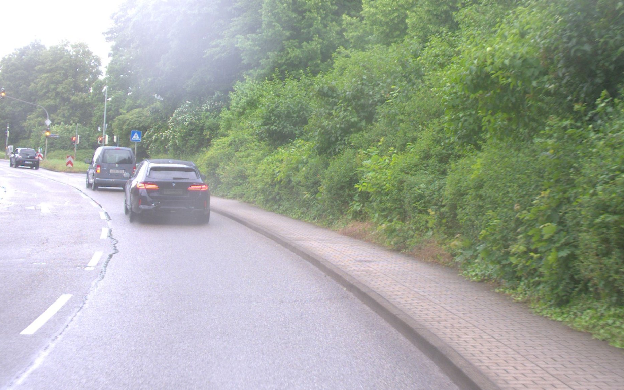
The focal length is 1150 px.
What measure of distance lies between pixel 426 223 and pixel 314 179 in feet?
31.5

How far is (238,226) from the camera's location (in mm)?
26399

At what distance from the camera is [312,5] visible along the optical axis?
164ft

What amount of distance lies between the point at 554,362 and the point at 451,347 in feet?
3.28

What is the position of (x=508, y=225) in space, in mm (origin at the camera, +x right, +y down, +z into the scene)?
(2336, 357, 13754)

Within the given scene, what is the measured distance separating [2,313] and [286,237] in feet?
35.6

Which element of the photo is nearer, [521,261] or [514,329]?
[514,329]

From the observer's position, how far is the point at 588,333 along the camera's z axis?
10.2 m

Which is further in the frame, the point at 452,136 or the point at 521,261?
the point at 452,136

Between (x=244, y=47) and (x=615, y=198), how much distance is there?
43619 mm

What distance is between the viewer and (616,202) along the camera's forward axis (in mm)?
9854

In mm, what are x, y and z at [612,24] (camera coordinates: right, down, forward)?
(3162, -1782, 12153)

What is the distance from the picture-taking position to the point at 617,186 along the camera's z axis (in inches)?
403

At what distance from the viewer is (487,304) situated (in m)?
12.6

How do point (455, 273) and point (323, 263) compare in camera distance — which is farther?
point (323, 263)

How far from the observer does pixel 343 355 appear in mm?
9738

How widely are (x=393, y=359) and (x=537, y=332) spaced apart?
64.2 inches

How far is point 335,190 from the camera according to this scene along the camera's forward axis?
26322 mm

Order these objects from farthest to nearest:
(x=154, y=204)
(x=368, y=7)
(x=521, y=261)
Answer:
(x=368, y=7)
(x=154, y=204)
(x=521, y=261)

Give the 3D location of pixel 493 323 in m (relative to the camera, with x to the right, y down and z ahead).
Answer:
(1.70, 1.20, 10.79)

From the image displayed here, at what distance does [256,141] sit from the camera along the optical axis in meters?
43.8

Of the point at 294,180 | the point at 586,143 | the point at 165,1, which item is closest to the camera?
the point at 586,143

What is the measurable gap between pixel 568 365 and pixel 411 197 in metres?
11.8
